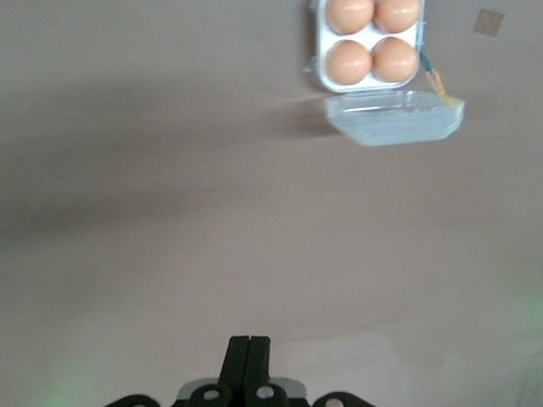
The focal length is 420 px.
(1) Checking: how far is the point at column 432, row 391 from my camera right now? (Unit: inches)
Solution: The camera is 27.4 in from the point at column 432, row 391.
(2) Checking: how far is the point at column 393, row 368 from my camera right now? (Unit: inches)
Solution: The camera is 25.8 in from the point at column 393, row 368.
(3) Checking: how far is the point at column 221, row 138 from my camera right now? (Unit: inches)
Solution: The camera is 17.5 in from the point at column 221, row 138.
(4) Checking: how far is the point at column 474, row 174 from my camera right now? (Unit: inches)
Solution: The camera is 20.5 in from the point at column 474, row 174.
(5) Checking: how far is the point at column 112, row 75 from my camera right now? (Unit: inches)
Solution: The camera is 15.7 in from the point at column 112, row 75.
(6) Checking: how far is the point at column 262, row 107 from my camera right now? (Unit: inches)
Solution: The camera is 17.3 in from the point at column 262, row 107.
